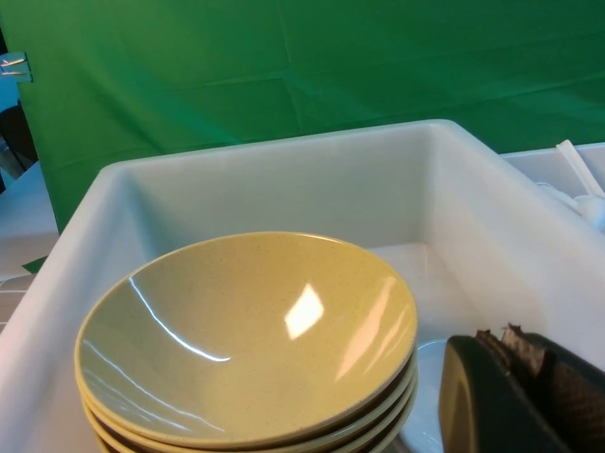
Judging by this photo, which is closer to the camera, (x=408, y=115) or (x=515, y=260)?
(x=515, y=260)

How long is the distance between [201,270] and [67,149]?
1.154 ft

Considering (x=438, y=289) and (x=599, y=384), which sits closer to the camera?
(x=599, y=384)

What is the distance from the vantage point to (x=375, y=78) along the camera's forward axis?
664 millimetres

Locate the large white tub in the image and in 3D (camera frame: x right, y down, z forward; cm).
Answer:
(275, 158), at (-3.1, -7.7, 63.9)

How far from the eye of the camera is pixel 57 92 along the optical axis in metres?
0.648

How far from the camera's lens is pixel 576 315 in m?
0.395

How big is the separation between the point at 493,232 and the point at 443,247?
0.128m

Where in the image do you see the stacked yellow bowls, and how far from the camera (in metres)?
[249,334], 0.419 metres

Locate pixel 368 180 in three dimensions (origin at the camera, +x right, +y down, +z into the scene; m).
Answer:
(0.076, -0.053, 0.660)

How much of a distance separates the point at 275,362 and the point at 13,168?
757mm

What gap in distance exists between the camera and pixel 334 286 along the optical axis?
1.343 ft

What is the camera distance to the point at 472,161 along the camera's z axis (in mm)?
553

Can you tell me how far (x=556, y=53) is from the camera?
26.10 inches

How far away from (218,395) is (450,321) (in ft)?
0.883

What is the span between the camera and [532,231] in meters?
0.448

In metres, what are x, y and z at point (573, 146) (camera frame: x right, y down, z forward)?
(0.324, -0.096, 0.702)

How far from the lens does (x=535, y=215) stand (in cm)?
44.7

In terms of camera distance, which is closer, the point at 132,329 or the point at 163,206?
the point at 132,329
